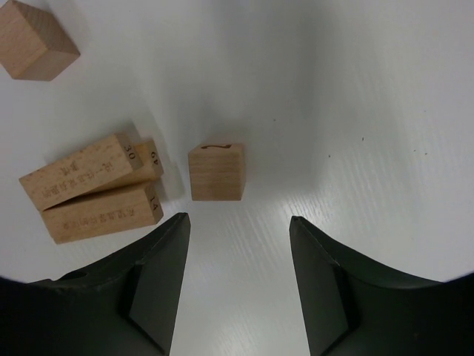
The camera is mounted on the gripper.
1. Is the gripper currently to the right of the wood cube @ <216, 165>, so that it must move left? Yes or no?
yes
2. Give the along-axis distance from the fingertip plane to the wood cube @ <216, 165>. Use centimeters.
The wood cube @ <216, 165> is 3.5 centimeters ahead.
